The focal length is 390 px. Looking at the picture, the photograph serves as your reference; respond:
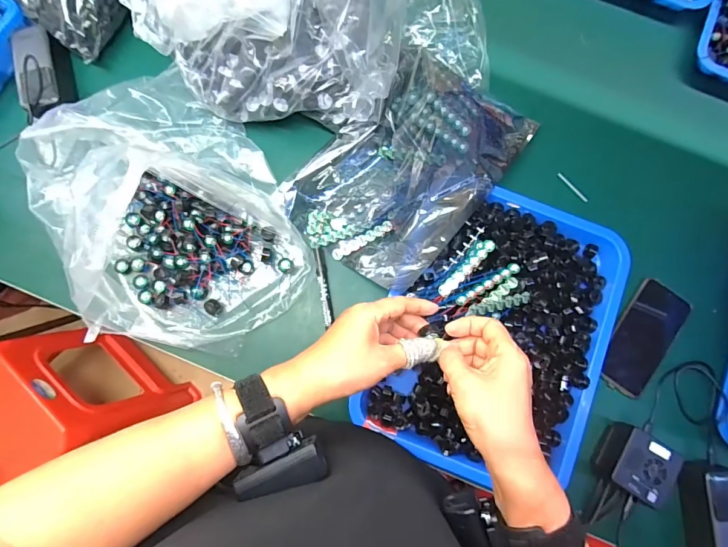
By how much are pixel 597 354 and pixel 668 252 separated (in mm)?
227

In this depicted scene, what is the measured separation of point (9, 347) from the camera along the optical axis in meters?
0.829

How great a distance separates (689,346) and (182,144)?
78.3 centimetres

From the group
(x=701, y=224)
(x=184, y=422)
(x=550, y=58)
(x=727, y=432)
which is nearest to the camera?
(x=184, y=422)

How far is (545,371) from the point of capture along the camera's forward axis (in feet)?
1.706

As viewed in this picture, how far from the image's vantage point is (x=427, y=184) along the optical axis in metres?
0.547

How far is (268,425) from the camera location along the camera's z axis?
27.9 centimetres

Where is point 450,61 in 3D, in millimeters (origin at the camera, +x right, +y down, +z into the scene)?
(134, -328, 597)

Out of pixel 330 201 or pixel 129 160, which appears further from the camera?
pixel 330 201

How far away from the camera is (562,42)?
64.2cm

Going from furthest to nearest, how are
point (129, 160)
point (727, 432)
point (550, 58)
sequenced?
point (550, 58) → point (727, 432) → point (129, 160)

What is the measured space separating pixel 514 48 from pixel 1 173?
843mm

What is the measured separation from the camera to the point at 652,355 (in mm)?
547

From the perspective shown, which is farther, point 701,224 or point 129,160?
point 701,224

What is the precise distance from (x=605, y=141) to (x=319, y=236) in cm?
50.9

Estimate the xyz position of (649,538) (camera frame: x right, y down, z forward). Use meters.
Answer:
(0.388, 0.360, 0.523)

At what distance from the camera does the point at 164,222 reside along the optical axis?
1.774ft

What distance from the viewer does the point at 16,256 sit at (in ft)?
2.066

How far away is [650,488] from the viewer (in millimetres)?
482

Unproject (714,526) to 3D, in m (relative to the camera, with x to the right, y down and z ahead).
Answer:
(0.434, 0.313, 0.477)

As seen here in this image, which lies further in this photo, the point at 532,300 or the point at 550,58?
the point at 550,58

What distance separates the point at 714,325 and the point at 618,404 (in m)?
0.172

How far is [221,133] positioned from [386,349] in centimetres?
43.4
